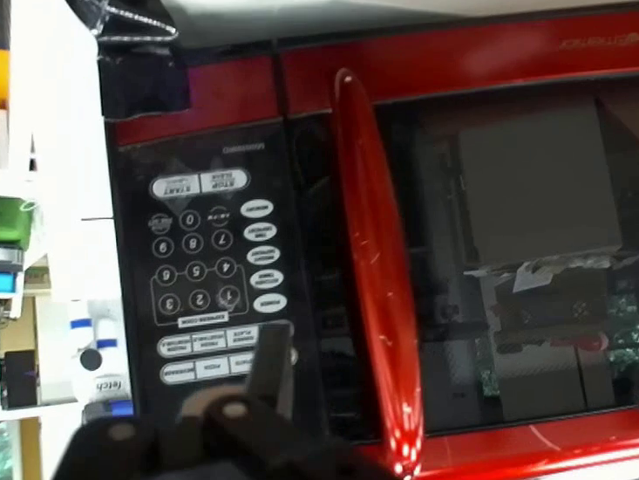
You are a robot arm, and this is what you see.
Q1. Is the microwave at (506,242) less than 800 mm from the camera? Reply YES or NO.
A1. YES

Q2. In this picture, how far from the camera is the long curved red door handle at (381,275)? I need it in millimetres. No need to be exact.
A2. around 299 mm

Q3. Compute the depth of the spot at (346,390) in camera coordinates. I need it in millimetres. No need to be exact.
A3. around 328 mm

